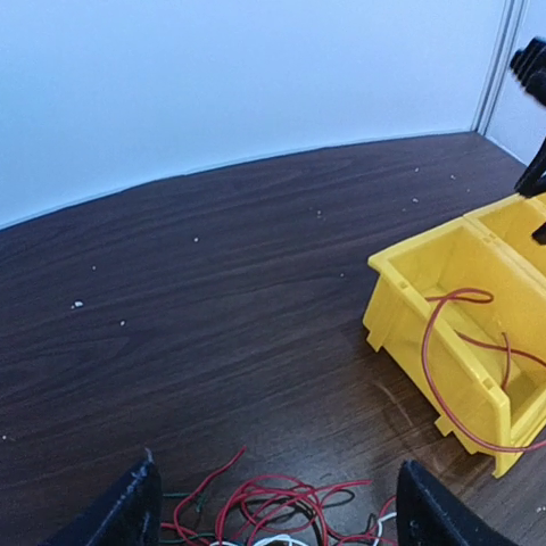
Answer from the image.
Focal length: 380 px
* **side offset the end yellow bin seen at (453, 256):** Right by 16.2 centimetres.
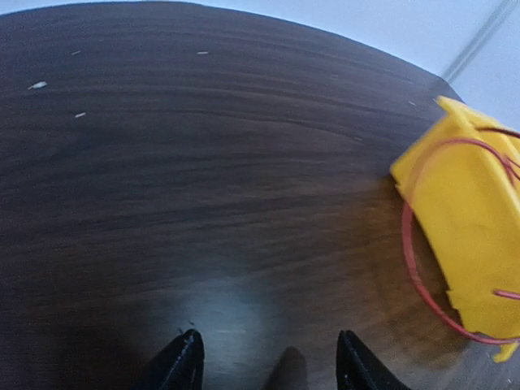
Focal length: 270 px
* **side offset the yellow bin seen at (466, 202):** Right by 13.0 centimetres.
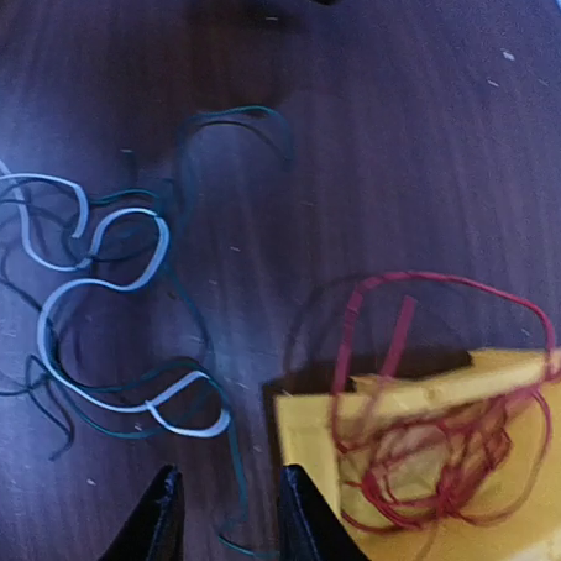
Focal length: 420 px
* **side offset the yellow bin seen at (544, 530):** Right by 18.3 centimetres.
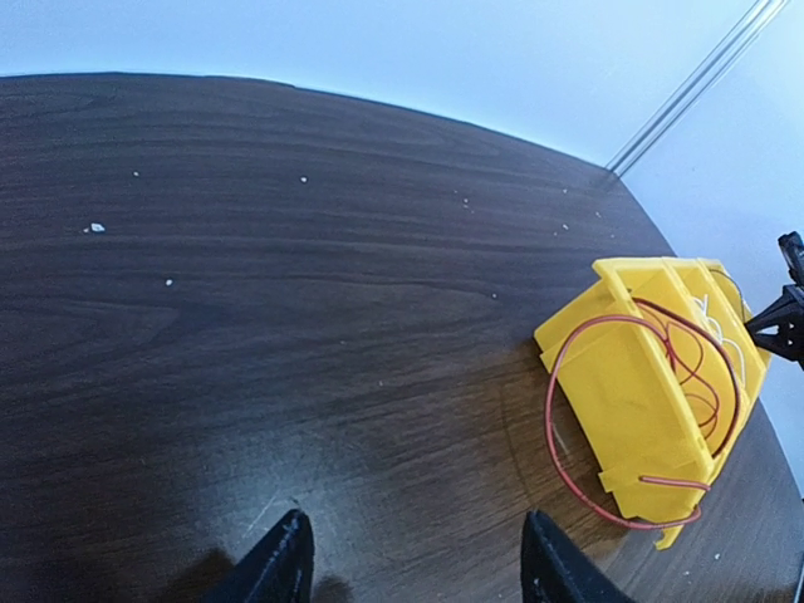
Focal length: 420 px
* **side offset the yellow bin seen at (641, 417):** Right by 13.3 centimetres.
